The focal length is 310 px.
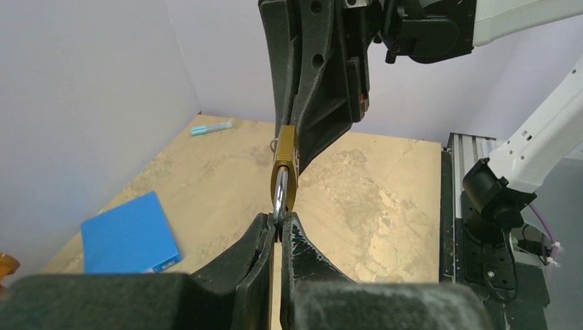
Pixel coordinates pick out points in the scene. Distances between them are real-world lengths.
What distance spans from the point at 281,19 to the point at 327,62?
0.042m

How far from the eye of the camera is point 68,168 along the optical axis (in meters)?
0.626

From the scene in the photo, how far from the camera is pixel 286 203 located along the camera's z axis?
145mm

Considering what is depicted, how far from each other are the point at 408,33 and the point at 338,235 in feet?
1.299

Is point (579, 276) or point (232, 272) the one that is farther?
point (579, 276)

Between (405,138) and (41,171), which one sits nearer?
(41,171)

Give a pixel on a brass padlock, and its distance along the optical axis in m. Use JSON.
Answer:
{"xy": [283, 173], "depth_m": 0.137}

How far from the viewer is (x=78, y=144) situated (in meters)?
0.639

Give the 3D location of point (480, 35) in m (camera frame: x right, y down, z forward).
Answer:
(0.174, -0.119, 0.281)

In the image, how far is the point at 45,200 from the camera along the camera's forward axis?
23.34 inches

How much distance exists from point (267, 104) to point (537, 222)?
0.674 m

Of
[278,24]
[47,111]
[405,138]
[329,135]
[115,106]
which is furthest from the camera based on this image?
[405,138]

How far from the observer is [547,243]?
500mm

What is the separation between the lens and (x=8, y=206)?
0.539 meters

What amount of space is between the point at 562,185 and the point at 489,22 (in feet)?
1.672

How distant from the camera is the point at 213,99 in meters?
0.950

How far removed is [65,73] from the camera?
596 mm

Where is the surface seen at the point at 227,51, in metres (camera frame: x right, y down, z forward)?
(-0.169, -0.301, 0.828)
